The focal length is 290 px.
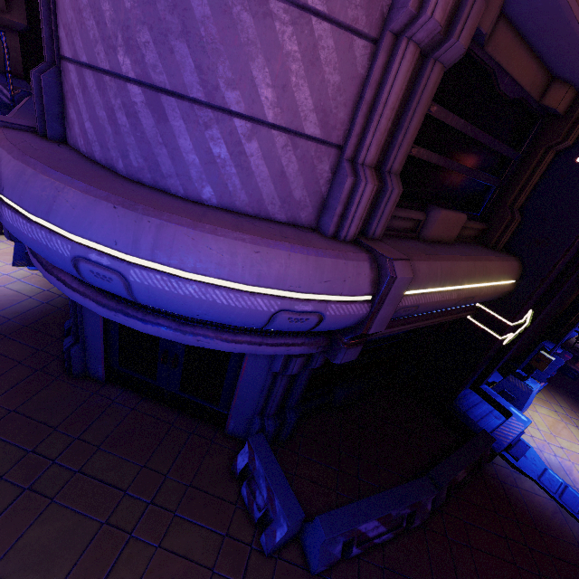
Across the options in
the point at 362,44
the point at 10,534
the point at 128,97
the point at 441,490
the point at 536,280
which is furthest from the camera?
the point at 536,280

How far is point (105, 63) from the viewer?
123 inches

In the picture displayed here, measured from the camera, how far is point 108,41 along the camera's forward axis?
3.01 m

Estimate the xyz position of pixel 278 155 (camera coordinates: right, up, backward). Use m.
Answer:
(-0.13, 1.51, -3.26)

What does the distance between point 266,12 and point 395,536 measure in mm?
7775

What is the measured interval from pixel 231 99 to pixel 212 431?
585 centimetres

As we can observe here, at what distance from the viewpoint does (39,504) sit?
4316mm

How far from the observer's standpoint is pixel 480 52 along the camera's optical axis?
12.6ft

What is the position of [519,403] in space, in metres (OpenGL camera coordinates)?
(7.25, -3.58, -9.12)

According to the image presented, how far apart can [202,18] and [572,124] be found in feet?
22.1

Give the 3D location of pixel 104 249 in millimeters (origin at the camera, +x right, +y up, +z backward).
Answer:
(-1849, 402, -2893)

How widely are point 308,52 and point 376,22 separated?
73 centimetres

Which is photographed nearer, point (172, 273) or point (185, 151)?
point (172, 273)

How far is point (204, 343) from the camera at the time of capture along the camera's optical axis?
3.69m

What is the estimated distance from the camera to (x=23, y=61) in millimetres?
15273

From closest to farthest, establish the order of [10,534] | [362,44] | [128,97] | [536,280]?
[362,44] < [128,97] < [10,534] < [536,280]

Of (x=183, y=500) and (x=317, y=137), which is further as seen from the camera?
(x=183, y=500)

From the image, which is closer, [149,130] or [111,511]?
[149,130]

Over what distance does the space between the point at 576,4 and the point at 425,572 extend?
8.18m

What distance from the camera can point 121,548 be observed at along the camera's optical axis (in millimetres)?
4156

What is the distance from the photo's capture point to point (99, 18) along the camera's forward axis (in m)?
2.98

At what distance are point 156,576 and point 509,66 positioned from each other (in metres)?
8.84

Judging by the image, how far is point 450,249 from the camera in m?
5.20
